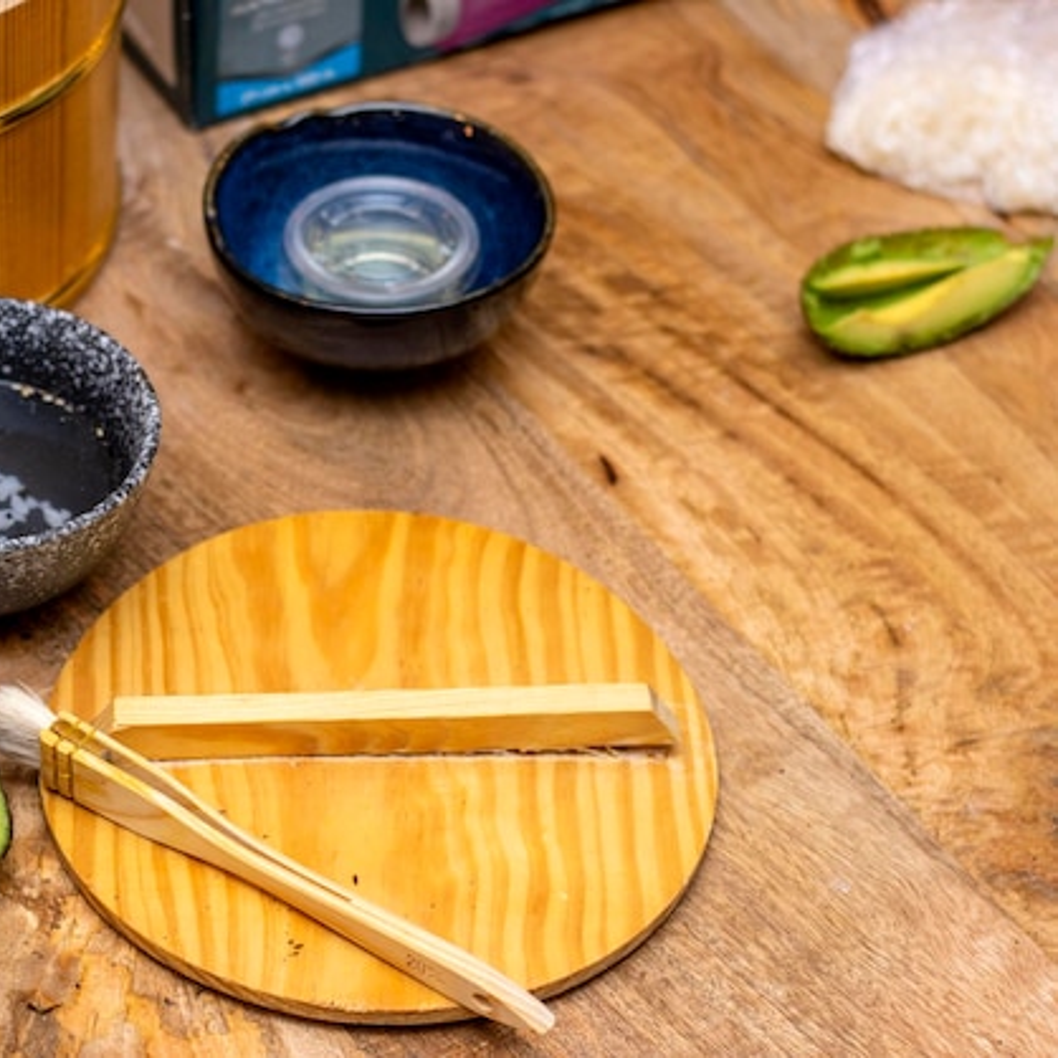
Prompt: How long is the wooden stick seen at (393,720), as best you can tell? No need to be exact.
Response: Around 181 mm.

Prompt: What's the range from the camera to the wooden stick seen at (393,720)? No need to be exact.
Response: Around 1088 mm.

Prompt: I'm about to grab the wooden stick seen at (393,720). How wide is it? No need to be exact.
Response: Around 19 mm.

